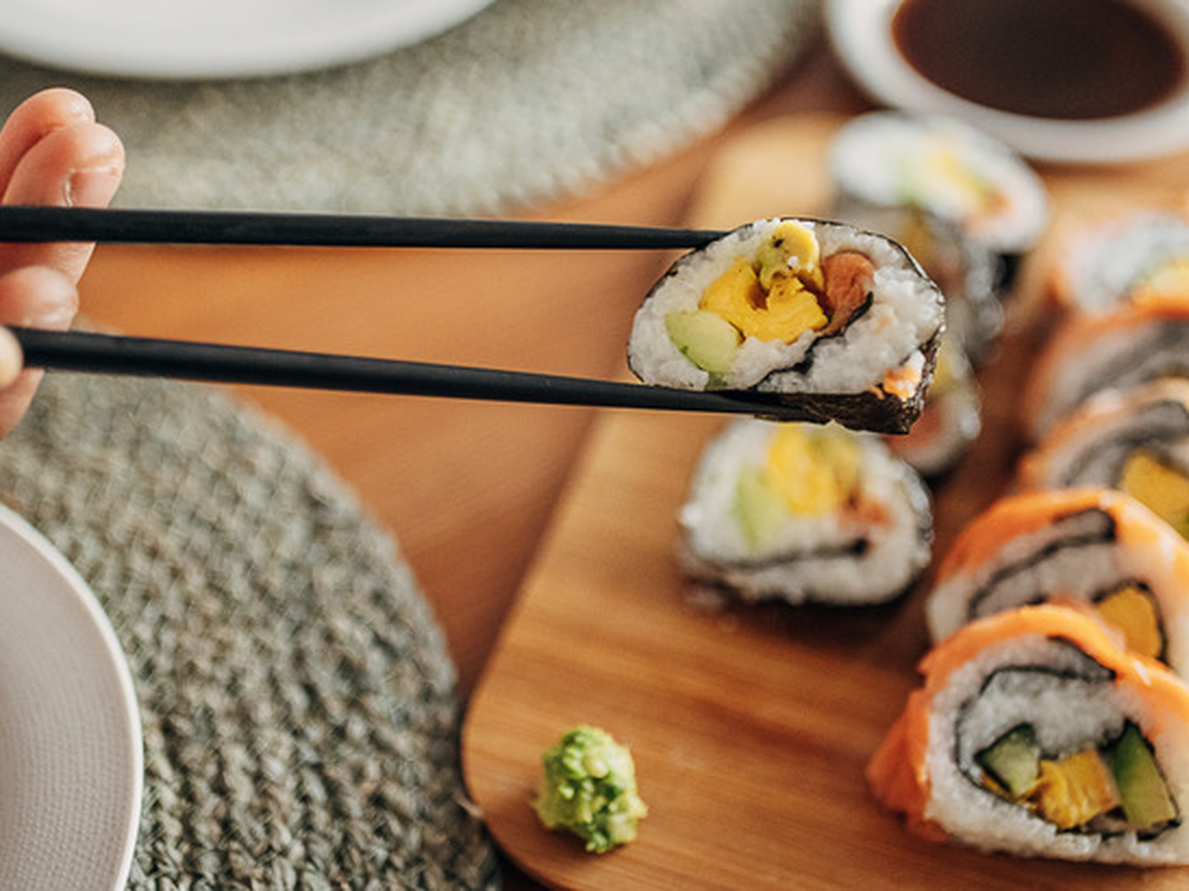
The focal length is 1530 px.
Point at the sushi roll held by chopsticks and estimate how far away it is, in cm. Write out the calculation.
Pixel: (796, 322)
Edge pixels: (640, 309), (940, 335)
Apparent span = sqrt((940 - 640)^2 + (335 - 309)^2) = 301 px
Real span: about 4.1 cm
Depth = focal length * real span / apparent span = 1530 * 4.1 / 301 = 20.8 cm
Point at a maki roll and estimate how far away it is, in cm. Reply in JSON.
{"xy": [1053, 746], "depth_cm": 23.5}
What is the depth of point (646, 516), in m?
0.278
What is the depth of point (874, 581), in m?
0.263
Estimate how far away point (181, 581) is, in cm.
24.7
